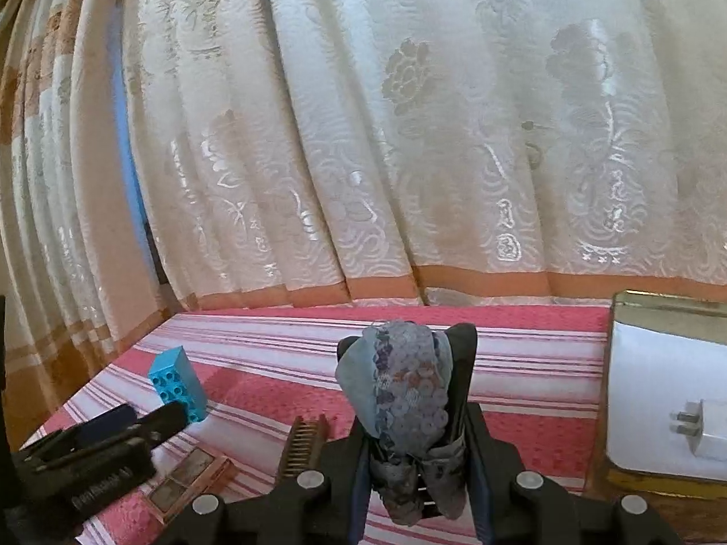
the grey sequined hair clip width estimate (cm) = 2.7
the blue brick depth (from camera) (cm) = 25.5
the gold tin vs the grey sequined hair clip nearer camera = grey sequined hair clip
